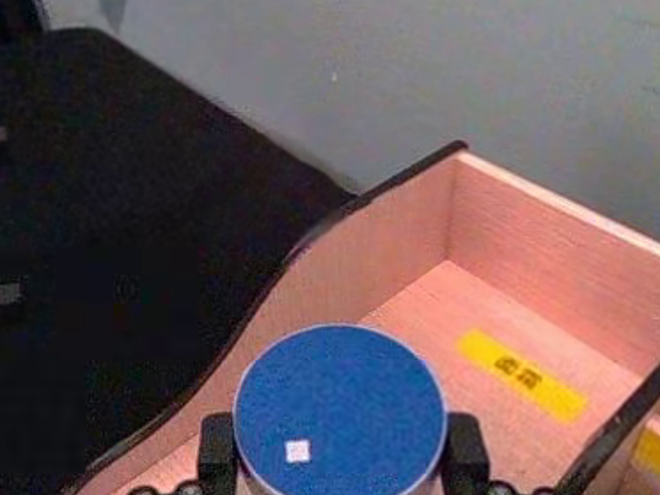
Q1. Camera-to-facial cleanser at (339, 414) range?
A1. around 15.0 centimeters

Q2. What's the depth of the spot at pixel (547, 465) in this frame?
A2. around 23.0 centimeters

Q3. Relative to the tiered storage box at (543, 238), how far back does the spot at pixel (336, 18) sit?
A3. around 17.4 centimeters

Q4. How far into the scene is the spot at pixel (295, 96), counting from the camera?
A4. around 50.8 centimeters

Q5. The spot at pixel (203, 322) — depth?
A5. around 40.4 centimeters

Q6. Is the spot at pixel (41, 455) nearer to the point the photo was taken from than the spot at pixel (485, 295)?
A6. nope

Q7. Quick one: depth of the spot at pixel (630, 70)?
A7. around 29.6 centimeters

